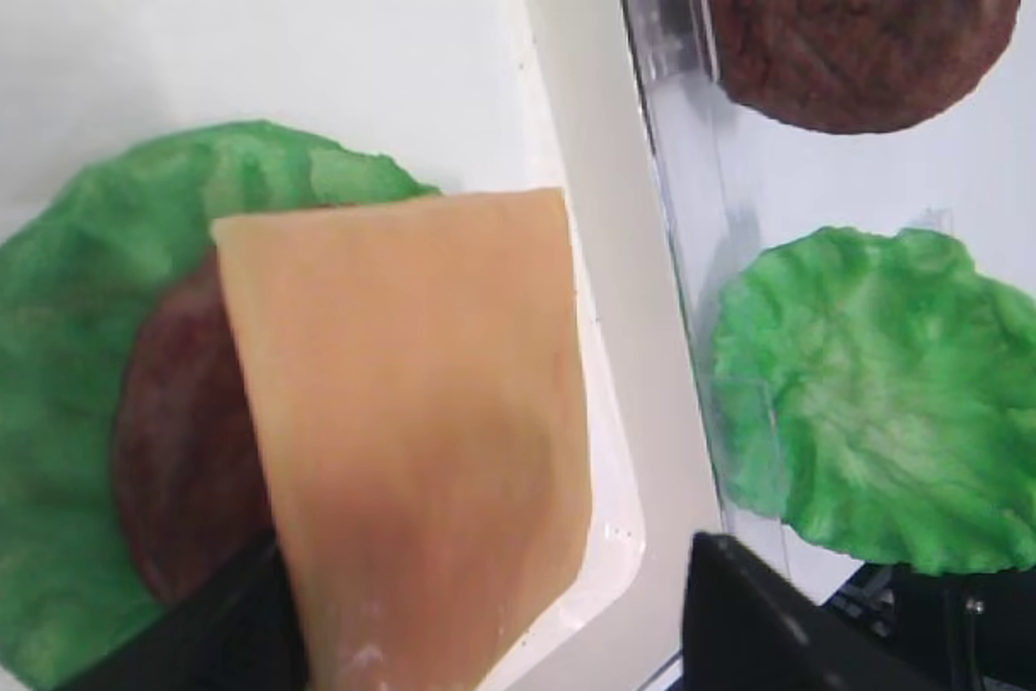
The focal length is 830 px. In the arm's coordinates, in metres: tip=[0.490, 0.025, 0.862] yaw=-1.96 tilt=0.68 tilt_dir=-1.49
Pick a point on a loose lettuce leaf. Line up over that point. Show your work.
Loose lettuce leaf: at (873, 400)
Going straight down, the gripper lands at: (278, 474)
Error right in the image: about 0.175 m
Error up in the image: about 0.007 m
Image right, in the arm's axes = (cos(yaw), sin(yaw)) = (cos(-1.96), sin(-1.96)) = (-0.379, -0.925)
Image up, in the arm's axes = (-sin(yaw), cos(yaw)) = (0.925, -0.379)
Move = error right * image right + error up * image up = 0.175 * (-0.379, -0.925) + 0.007 * (0.925, -0.379) = (-0.060, -0.165) m
Goal = tip + move = (0.490, 0.025) + (-0.060, -0.165) = (0.430, -0.140) m
Distance to move = sqrt((-0.060)^2 + (-0.165)^2) = 0.176 m
Lined up already (within 0.02 m)? 0.176 >= 0.02, so no
